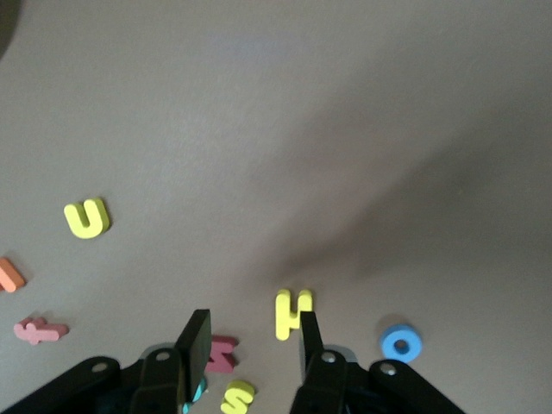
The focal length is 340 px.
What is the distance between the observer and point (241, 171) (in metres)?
0.210

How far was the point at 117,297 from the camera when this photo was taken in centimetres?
23.6

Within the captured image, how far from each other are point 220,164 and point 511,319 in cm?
21.3

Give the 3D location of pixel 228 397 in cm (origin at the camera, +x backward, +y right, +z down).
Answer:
(-23.6, -3.5, 13.4)

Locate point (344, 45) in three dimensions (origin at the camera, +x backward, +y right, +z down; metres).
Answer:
(-0.190, 0.038, -0.094)

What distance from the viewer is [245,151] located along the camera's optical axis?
208 mm

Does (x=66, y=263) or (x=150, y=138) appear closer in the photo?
(x=150, y=138)

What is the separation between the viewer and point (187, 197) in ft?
0.711

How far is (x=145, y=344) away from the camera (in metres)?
0.242

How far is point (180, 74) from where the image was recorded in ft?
0.661

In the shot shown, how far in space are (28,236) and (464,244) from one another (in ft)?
0.960

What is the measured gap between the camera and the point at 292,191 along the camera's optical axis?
0.689 ft

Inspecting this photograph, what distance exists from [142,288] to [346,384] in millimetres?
173

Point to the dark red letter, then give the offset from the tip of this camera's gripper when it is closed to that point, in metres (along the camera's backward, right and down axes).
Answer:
(222, 354), offset (-0.066, -0.027, 0.041)

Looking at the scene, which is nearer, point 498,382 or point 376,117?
point 376,117

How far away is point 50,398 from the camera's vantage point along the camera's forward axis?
0.313 feet

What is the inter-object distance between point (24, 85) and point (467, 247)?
0.980 feet

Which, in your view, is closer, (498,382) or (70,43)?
(70,43)
